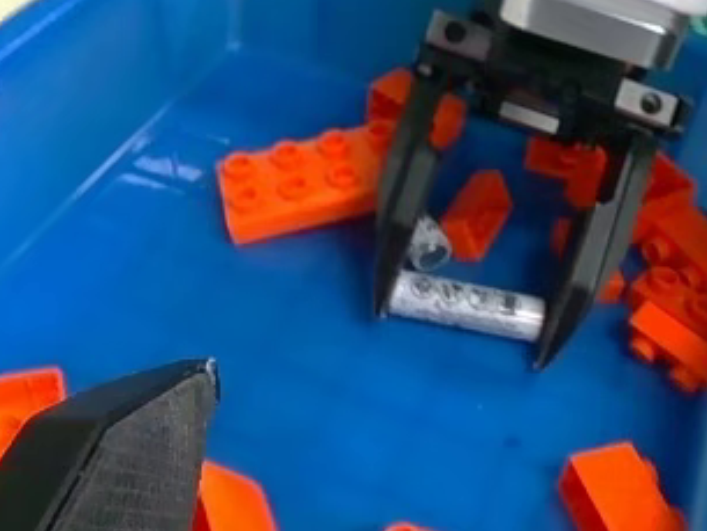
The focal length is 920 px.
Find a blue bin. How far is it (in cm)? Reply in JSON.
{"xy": [22, 214], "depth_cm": 25.9}
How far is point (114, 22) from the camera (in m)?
0.28
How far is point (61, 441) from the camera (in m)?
0.07
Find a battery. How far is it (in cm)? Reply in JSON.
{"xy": [434, 300], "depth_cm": 26.4}
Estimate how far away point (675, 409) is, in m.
0.27
